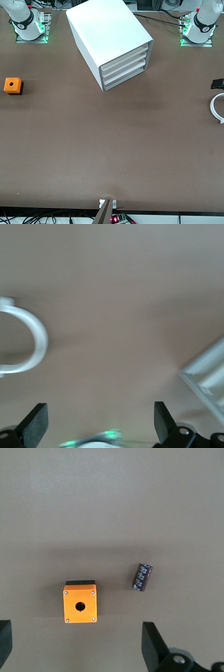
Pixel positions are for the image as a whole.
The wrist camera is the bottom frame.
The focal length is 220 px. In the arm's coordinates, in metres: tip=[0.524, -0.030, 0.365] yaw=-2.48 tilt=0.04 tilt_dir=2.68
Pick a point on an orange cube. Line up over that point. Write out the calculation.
Orange cube: at (79, 603)
Where the gripper would land: (85, 548)
Error right in the image: about -0.013 m
Error up in the image: about -0.118 m
Image right, in the arm's axes = (cos(yaw), sin(yaw)) = (cos(-2.48), sin(-2.48)) = (-0.789, -0.614)
Image up, in the arm's axes = (-sin(yaw), cos(yaw)) = (0.614, -0.789)
Move = error right * image right + error up * image up = -0.013 * (-0.789, -0.614) + (-0.118) * (0.614, -0.789) = (-0.062, 0.101) m
Target = tip + move = (0.524, -0.030) + (-0.062, 0.101) = (0.462, 0.071) m
Length of the move = sqrt((-0.062)^2 + 0.101^2) = 0.119 m
Lined up before the move (within 0.02 m)? 0.119 >= 0.02, so no
